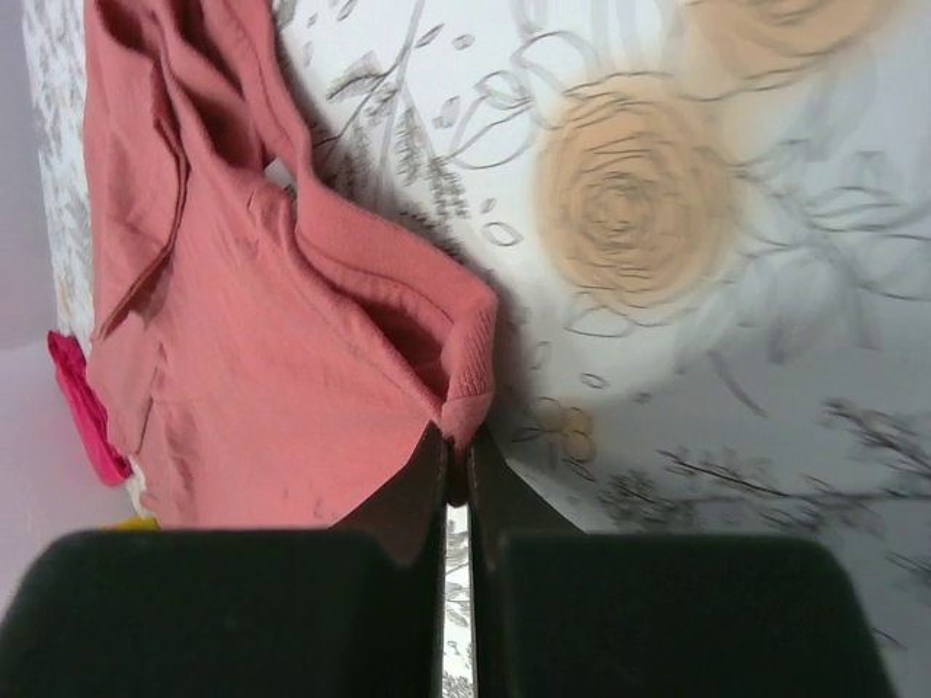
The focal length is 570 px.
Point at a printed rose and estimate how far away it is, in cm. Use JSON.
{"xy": [634, 185], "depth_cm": 9.7}
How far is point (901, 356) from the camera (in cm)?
7.6
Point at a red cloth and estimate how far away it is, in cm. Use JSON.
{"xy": [89, 413], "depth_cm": 73.6}
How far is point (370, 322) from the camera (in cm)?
15.7
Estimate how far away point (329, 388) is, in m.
0.193
